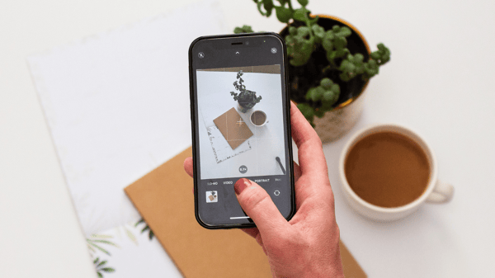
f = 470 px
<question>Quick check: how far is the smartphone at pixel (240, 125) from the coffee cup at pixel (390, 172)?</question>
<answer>~163 mm</answer>
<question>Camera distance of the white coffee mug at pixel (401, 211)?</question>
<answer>That's 409 mm.</answer>
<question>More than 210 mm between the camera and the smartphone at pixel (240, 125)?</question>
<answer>yes</answer>
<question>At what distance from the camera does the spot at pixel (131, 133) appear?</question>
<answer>Looks like 502 mm.</answer>
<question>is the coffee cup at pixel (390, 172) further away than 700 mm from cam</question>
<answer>no</answer>
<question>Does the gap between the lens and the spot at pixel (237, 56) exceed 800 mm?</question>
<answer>no</answer>
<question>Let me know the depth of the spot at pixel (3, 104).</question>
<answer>525 mm.</answer>
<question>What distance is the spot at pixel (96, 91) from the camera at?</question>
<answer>Maybe 510 mm.</answer>
